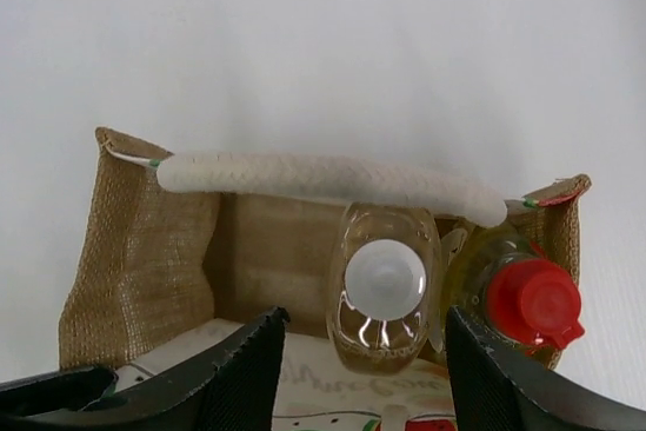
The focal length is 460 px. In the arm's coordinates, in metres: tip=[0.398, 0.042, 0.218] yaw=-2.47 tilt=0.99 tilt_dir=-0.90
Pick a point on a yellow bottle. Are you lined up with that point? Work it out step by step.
Yellow bottle: at (530, 299)
Going straight down, the gripper lands at: (363, 311)
Error right in the image ~ 0.054 m
Error up in the image ~ 0.005 m
Image right, in the arm's axes = (cos(yaw), sin(yaw)) = (cos(-2.47), sin(-2.47)) = (-0.783, -0.622)
Image up, in the arm's axes = (-sin(yaw), cos(yaw)) = (0.622, -0.783)
Move = error right * image right + error up * image up = 0.054 * (-0.783, -0.622) + 0.005 * (0.622, -0.783) = (-0.039, -0.038) m
Target = tip + move = (0.398, 0.042) + (-0.039, -0.038) = (0.359, 0.004) m
Length of the move = sqrt((-0.039)**2 + (-0.038)**2) = 0.054 m
Lined up (within 0.02 m)? 0.054 >= 0.02, so no
